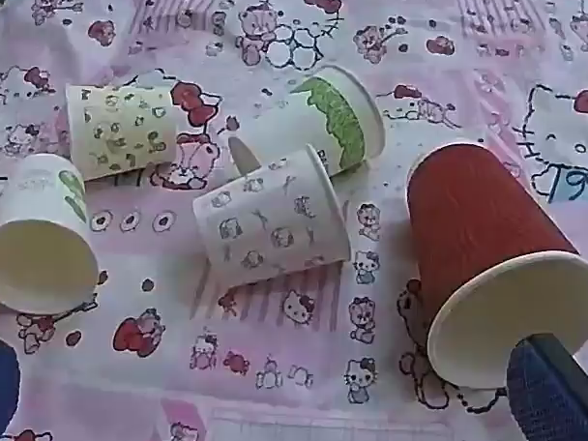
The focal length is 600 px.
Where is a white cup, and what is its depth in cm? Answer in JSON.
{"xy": [278, 219], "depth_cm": 30.2}
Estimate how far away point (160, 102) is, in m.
0.391
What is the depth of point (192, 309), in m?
0.324
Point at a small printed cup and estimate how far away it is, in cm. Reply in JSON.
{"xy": [36, 262], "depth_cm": 30.9}
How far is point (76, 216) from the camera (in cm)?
31.9
